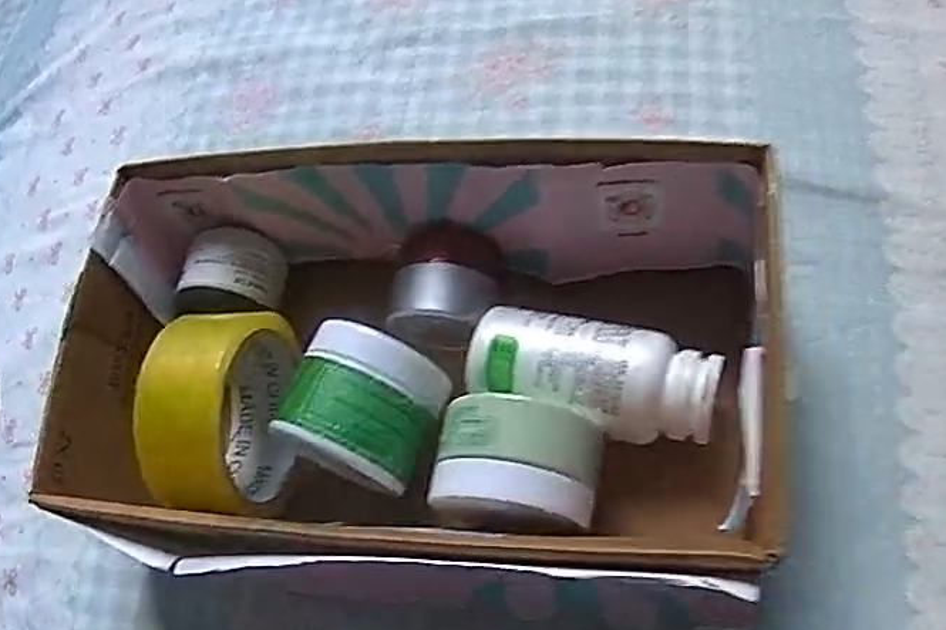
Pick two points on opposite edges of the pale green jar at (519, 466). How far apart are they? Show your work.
Actual size ≈ 6.7 cm
Opposite edges: (435, 451), (599, 481)
Size in pixels = √((599 - 435)² + (481 - 451)²) = 167 px
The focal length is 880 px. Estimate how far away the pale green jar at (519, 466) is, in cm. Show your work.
Distance = focal length × actual size / size in pixels = 880 × 6.7 / 167 = 35.3 cm
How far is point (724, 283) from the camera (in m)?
0.41
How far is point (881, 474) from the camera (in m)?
0.39
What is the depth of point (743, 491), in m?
0.34
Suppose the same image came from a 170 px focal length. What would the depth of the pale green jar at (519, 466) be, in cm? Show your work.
Distance = focal length × actual size / size in pixels = 170 × 6.7 / 167 = 6.8 cm
